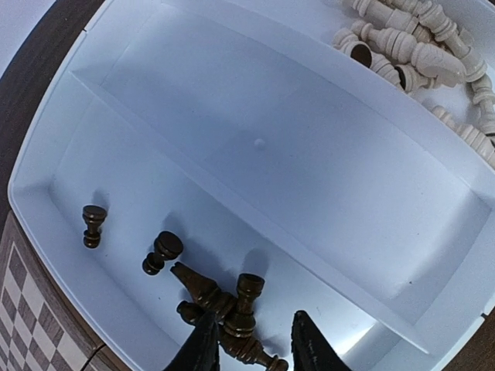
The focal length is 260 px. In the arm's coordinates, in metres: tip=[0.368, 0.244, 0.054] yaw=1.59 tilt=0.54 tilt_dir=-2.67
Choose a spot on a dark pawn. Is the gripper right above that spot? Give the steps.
Dark pawn: at (240, 321)
Going straight down, the gripper lands at: (273, 292)
Gap right in the image ≈ -0.015 m
Gap up in the image ≈ -0.013 m
Image right, in the arm's axes = (cos(yaw), sin(yaw)) = (cos(1.59), sin(1.59)) = (-0.019, 1.000)
Image up, in the arm's axes = (-sin(yaw), cos(yaw)) = (-1.000, -0.019)
Move = gap right × image right + gap up × image up = -0.015 × (-0.019, 1.000) + (-0.013) × (-1.000, -0.019) = (0.013, -0.015) m
Target = tip + move = (0.368, 0.244) + (0.013, -0.015) = (0.381, 0.229) m
Length of the move = √(0.013² + (-0.015)²) = 0.01985 m
Lined up (within 0.02 m)? 0.01985 < 0.02, so yes
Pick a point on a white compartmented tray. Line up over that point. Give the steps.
White compartmented tray: at (210, 120)
Going straight down, the gripper lands at: (273, 292)
Gap right in the image ≈ -0.033 m
Gap up in the image ≈ 0.094 m
Image right, in the arm's axes = (cos(yaw), sin(yaw)) = (cos(1.59), sin(1.59)) = (-0.019, 1.000)
Image up, in the arm's axes = (-sin(yaw), cos(yaw)) = (-1.000, -0.019)
Move = gap right × image right + gap up × image up = -0.033 × (-0.019, 1.000) + 0.094 × (-1.000, -0.019) = (-0.093, -0.035) m
Target = tip + move = (0.368, 0.244) + (-0.093, -0.035) = (0.275, 0.209) m
Length of the move = √((-0.093)² + (-0.035)²) = 0.099 m
Lined up already (within 0.02 m)? 0.099 ≥ 0.02, so no
